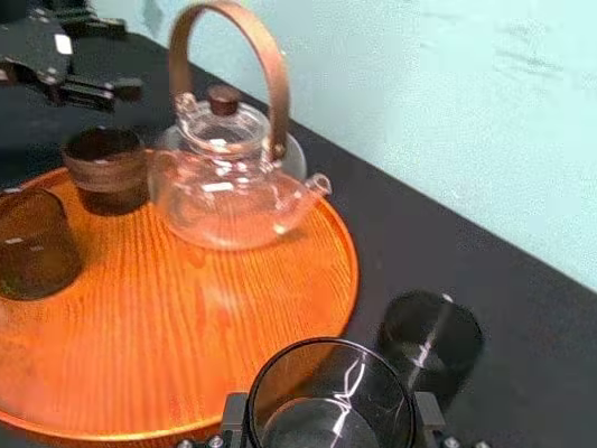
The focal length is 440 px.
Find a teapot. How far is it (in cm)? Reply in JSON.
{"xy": [233, 185], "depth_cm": 35.2}
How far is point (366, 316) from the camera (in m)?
0.358
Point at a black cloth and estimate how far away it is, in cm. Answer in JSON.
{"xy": [560, 370], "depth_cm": 33.5}
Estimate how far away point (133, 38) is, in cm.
80.2
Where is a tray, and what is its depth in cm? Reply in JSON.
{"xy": [178, 337], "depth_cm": 32.1}
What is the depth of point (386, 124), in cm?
50.6
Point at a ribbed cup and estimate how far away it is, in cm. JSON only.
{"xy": [105, 169], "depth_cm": 37.8}
